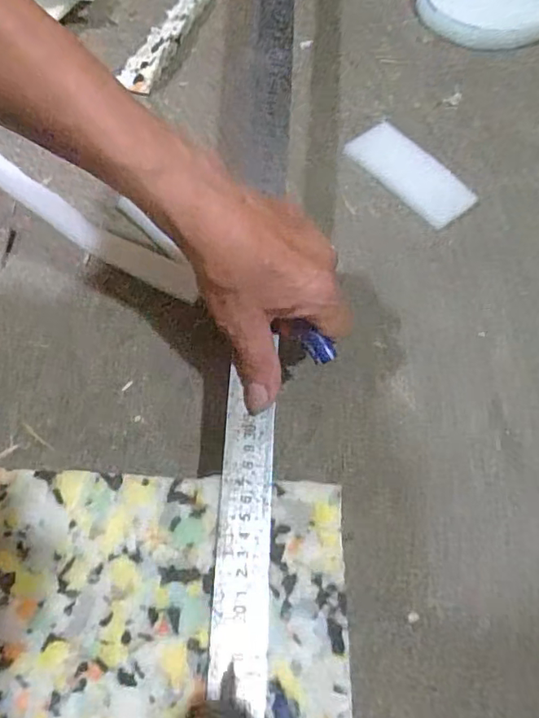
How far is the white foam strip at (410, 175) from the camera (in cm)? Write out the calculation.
Opposite edges: (362, 133), (462, 215)
Real size ≈ 11.3 cm
Apparent size = √((462 − 362)² + (215 − 133)²) = 129 px
Focal length ≈ 530 px
Depth = focal length × real size / apparent size = 530 × 11.3 / 129 = 46.4 cm
